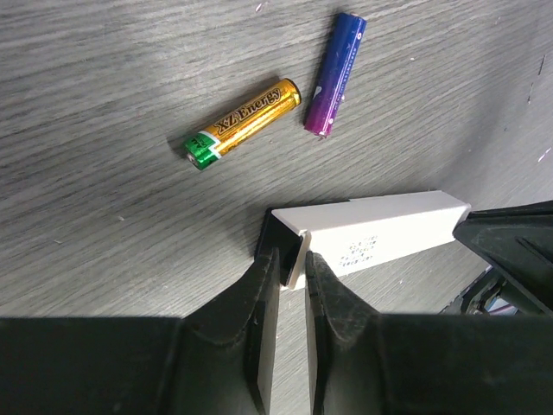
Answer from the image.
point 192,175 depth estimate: 0.128 m
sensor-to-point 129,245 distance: 0.127 m
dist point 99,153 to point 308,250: 0.082 m
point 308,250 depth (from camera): 0.149 m
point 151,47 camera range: 0.101 m
